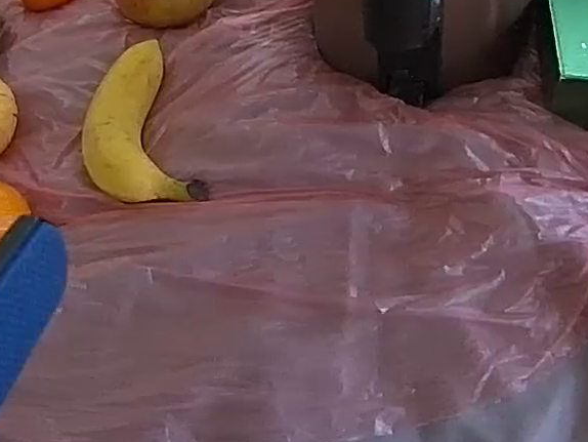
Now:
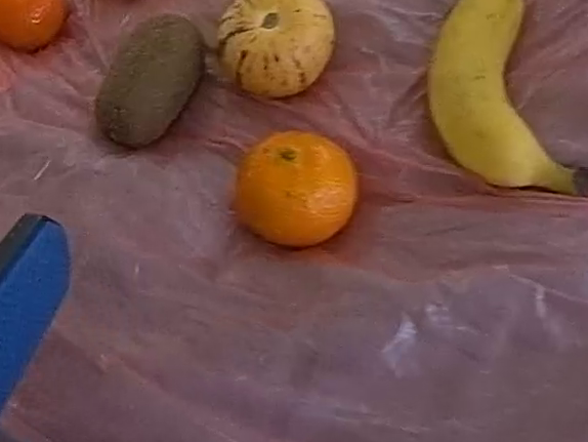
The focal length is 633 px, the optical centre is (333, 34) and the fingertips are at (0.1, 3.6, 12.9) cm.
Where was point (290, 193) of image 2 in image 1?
out of view
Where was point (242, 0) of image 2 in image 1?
out of view
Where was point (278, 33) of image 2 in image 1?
out of view
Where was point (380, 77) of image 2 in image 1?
[52, 136]
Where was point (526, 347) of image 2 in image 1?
[142, 313]
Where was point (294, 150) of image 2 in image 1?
out of view
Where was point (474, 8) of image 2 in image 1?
[115, 72]
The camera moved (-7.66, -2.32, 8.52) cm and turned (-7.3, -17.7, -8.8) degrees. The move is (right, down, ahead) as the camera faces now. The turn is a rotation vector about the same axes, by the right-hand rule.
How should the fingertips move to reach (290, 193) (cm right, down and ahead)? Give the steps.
Match in image 1: out of view, so can't triangulate
Depth by eye ≈ 21.8 cm
Right of the camera = (x - centre x) · depth / focal length = (290 - 333) · 21.8 / 633 = -1.5 cm
Down from the camera = (y - centre y) · depth / focal length = (193 - 34) · 21.8 / 633 = 5.5 cm
Offset = (right, down, depth) - fingertips = (-1.5, 5.5, 21.8) - (0.1, 3.6, 12.9) = (-1.6, 1.9, 8.9) cm
Is that point where the fingertips would close? no
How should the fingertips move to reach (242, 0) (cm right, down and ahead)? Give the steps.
Match in image 1: out of view, so can't triangulate
Depth by eye ≈ 28.9 cm
Right of the camera = (x - centre x) · depth / focal length = (242 - 333) · 28.9 / 633 = -4.2 cm
Down from the camera = (y - centre y) · depth / focal length = (0 - 34) · 28.9 / 633 = -1.6 cm
Offset = (right, down, depth) - fingertips = (-4.2, -1.6, 28.9) - (0.1, 3.6, 12.9) = (-4.3, -5.2, 16.0) cm
Is that point where the fingertips would close? no
